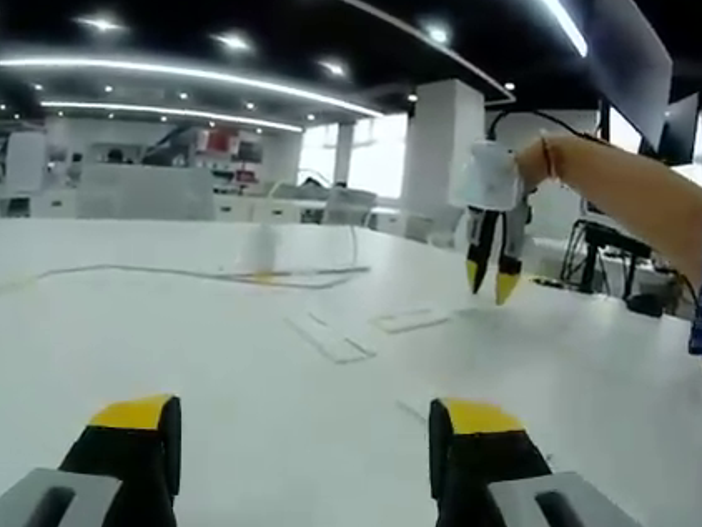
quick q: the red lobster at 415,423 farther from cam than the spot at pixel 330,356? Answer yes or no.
Not in view
